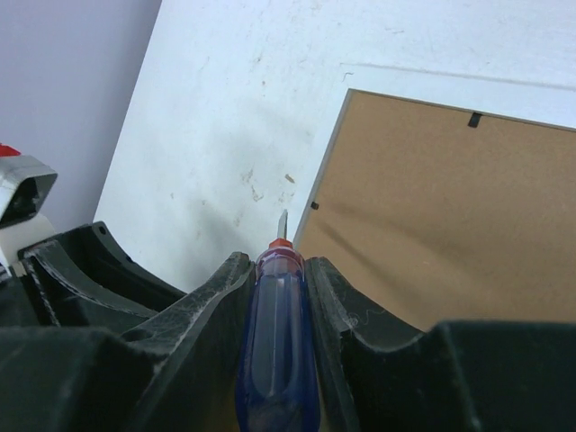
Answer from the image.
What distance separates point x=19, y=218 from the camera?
Point x=19, y=218 sits about 26.4 centimetres away.

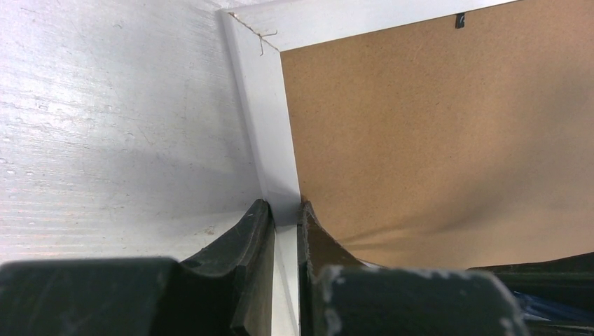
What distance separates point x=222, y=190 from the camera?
Point x=222, y=190 sits about 14.0 centimetres away.

